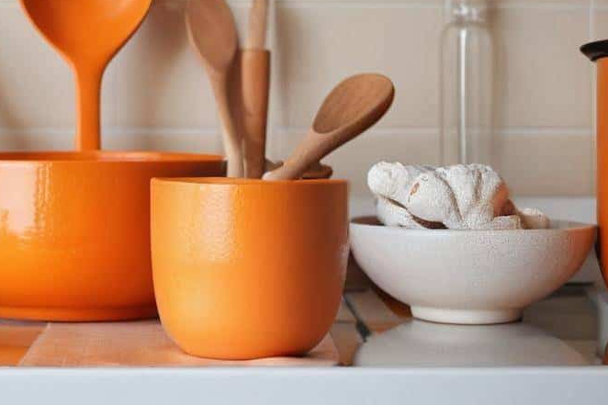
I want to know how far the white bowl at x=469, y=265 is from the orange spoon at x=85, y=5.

0.4 meters.

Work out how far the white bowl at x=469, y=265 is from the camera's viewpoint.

1.3 meters.

